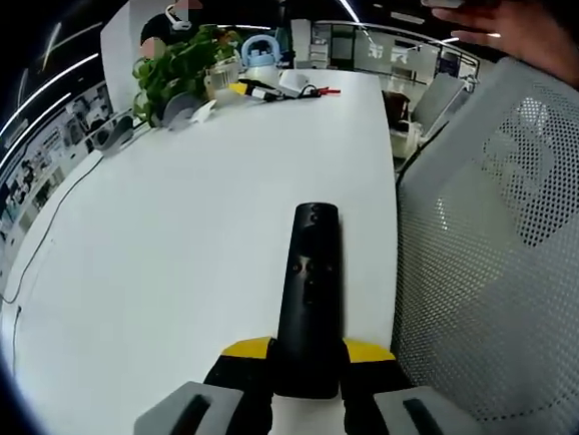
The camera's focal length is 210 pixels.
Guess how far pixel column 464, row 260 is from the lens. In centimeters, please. 10.2cm
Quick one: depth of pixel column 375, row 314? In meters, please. 0.126m
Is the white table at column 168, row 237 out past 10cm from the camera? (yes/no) yes
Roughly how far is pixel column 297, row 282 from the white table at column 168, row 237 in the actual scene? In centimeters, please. 14.9cm
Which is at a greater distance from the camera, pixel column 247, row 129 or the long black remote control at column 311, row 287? pixel column 247, row 129
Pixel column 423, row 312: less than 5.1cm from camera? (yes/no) no
